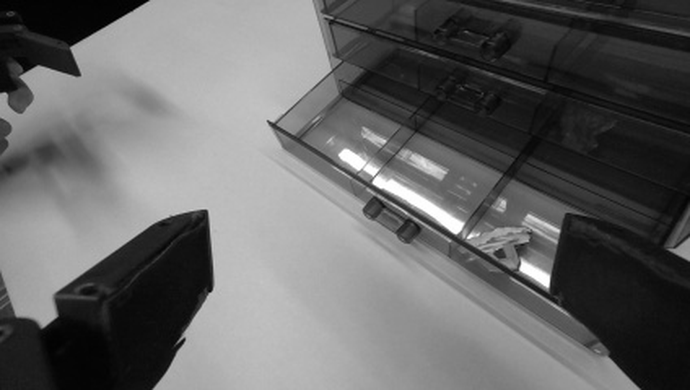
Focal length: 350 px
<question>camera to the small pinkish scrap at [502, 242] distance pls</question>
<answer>roughly 7.3 inches</answer>
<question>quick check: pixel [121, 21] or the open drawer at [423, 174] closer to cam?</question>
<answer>the open drawer at [423, 174]</answer>
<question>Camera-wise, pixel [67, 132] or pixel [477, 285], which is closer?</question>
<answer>pixel [477, 285]</answer>
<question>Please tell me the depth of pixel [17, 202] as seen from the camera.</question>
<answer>roughly 12.3 inches</answer>
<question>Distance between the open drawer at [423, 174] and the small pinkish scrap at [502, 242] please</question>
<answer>roughly 2.6 inches</answer>
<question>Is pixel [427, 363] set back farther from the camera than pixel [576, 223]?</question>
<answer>yes</answer>
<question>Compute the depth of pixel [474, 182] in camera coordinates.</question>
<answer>roughly 8.6 inches</answer>
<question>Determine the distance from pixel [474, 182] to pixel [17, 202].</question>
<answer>roughly 15.1 inches</answer>
